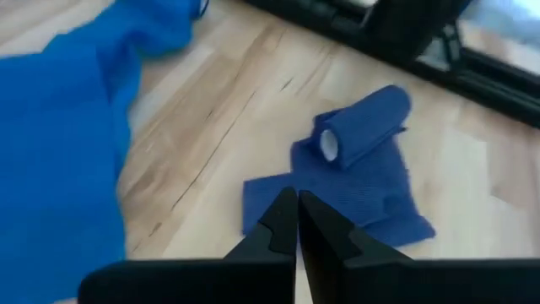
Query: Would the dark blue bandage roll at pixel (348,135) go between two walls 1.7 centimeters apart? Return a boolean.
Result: false
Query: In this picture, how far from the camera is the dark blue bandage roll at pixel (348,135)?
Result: ~0.208 meters
